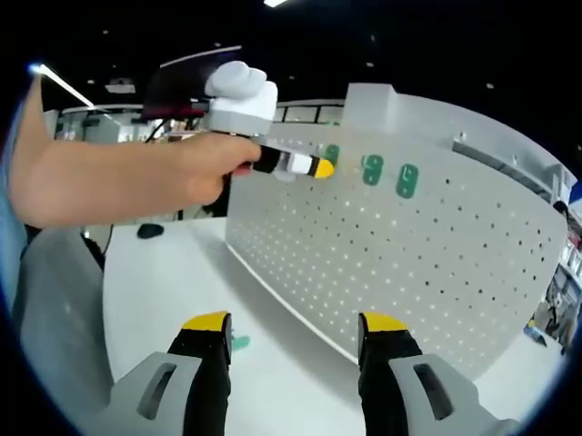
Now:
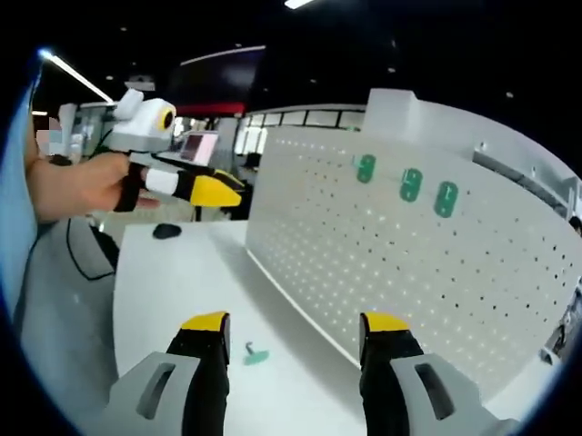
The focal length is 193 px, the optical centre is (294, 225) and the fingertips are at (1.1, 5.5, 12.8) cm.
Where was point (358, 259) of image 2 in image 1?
[340, 250]
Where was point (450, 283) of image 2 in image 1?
[433, 270]
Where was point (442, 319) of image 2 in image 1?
[427, 305]
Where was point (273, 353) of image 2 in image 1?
[254, 338]
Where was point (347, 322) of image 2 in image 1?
[334, 314]
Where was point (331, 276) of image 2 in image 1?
[314, 269]
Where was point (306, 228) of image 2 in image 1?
[287, 222]
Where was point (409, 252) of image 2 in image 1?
[391, 240]
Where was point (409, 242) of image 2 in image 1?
[390, 231]
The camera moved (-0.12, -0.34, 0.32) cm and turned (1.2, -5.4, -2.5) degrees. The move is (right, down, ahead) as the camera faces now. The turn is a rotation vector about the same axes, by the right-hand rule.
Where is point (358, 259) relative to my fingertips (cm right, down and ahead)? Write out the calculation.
Same point in image 1: (340, 250)
Lens distortion: small
Corrected for the turn = (340, 250) rotated by (-1.2, 5.4, 2.5) degrees = (359, 257)
Shift in y = 257 − 259 = -2 px, too small to triangulate
Depth ≈ 28.3 cm
Right of the camera ≈ 9.9 cm
Down from the camera ≈ 5.2 cm
From the fingertips = (right, down, depth) − fingertips = (9.9, 5.2, 28.3) − (1.1, 5.5, 12.8) = (8.8, -0.3, 15.5) cm
If I closed now, would that point be between the fingertips? no
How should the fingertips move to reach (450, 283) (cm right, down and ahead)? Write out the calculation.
Same point in image 1: (433, 270)
Lens distortion: too large to triangulate
Depth ≈ 17.2 cm
Right of the camera ≈ 19.3 cm
Down from the camera ≈ 7.2 cm
From the fingertips = (right, down, depth) − fingertips = (19.3, 7.2, 17.2) − (1.1, 5.5, 12.8) = (18.2, 1.7, 4.4) cm
If I closed now, would that point be between the fingertips? no
